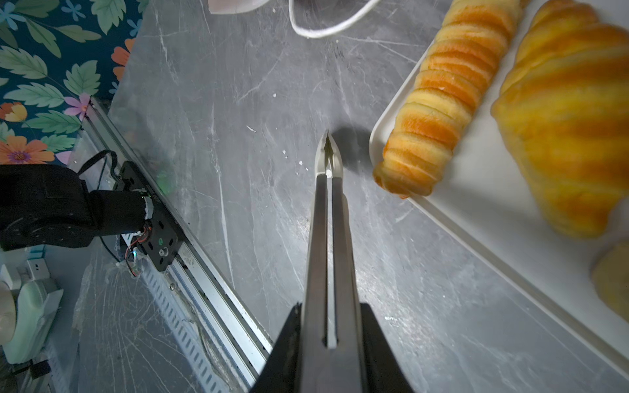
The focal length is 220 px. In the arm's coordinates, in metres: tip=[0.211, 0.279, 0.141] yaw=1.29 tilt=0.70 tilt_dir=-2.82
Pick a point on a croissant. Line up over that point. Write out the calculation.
Croissant: at (459, 64)
Going straight down, the gripper lands at: (385, 258)
Gap right in the picture ~ 0.064 m
Gap up in the picture ~ 0.141 m
Picture right, in the arm's axes = (cos(yaw), sin(yaw)) = (cos(1.29), sin(1.29)) = (0.277, 0.961)
Picture up, in the arm's axes = (-sin(yaw), cos(yaw)) = (-0.961, 0.277)
Move = gap right * picture right + gap up * picture up = 0.064 * (0.277, 0.961) + 0.141 * (-0.961, 0.277) = (-0.118, 0.101) m
New position = tip + move = (0.211, 0.279) + (-0.118, 0.101) = (0.093, 0.380) m
Length of the move = sqrt((-0.118)**2 + 0.101**2) = 0.155 m
Lined up already (within 0.02 m)? 0.155 >= 0.02, so no
